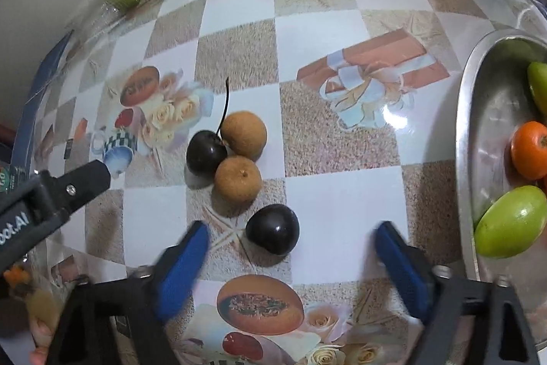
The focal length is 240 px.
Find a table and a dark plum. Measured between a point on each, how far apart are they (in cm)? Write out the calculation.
Table: pixel (341, 188), depth: about 12.6 cm
Dark plum: pixel (272, 228), depth: about 10.8 cm
Gap in the image plane: about 4.0 cm
Depth gap = 12.6 - 10.8 = 1.8 cm
Straight-line distance = sqrt(gap in the image plane^2 + depth gap^2) = sqrt(4.0^2 + 1.8^2) = 4.4 cm
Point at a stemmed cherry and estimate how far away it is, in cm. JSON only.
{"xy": [205, 152], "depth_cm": 12.5}
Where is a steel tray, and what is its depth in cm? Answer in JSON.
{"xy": [483, 111], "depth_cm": 11.5}
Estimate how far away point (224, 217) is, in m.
0.134
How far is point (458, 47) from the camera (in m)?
0.130
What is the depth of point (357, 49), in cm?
14.3
